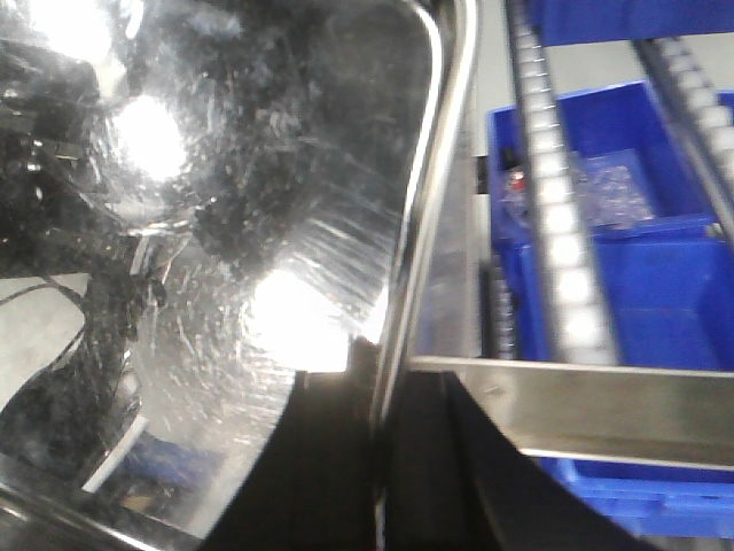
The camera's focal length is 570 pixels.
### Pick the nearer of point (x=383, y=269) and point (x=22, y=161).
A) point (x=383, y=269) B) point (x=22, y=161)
A

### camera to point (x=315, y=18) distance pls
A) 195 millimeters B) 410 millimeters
A

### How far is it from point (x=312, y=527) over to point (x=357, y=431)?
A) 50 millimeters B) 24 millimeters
B

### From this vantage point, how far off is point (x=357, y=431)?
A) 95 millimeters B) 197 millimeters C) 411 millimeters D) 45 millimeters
A

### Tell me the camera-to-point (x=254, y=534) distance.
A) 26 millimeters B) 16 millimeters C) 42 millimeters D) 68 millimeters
D

